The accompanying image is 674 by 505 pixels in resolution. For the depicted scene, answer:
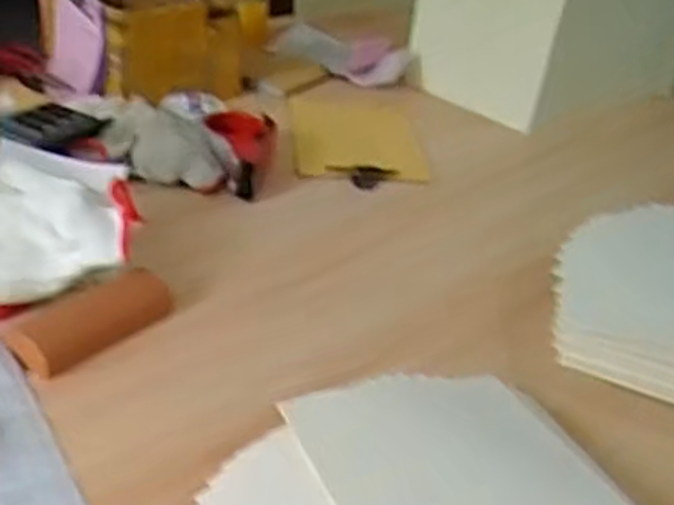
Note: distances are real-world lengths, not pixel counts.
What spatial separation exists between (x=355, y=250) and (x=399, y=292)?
0.085 metres

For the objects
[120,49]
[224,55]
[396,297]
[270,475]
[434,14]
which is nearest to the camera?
[270,475]

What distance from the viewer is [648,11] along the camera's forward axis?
1.581 meters

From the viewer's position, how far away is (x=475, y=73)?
5.854 ft

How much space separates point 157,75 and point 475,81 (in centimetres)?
65.9

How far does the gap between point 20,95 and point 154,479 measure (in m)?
0.744

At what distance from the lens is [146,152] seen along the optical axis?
1.222 m

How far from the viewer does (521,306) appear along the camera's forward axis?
3.465 feet

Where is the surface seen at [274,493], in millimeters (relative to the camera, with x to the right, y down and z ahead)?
(-51, 196, 741)

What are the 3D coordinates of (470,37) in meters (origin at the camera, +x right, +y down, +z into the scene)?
(0.258, -0.416, 1.783)

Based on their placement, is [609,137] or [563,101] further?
[563,101]

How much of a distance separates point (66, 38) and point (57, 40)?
0.127 feet

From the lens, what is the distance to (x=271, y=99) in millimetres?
1626

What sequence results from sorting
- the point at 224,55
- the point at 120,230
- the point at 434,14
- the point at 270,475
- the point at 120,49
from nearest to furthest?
1. the point at 270,475
2. the point at 120,230
3. the point at 120,49
4. the point at 224,55
5. the point at 434,14

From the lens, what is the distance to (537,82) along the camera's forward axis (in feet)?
5.489

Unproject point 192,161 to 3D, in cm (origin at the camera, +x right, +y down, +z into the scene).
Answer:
(-19.7, -12.3, 123.9)

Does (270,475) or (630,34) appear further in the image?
(630,34)

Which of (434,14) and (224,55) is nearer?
(224,55)

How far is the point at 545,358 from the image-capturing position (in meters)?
1.036

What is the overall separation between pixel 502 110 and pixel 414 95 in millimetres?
168

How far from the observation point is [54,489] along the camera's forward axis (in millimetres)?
708

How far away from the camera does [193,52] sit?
4.780 ft

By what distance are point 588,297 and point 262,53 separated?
98.9 centimetres
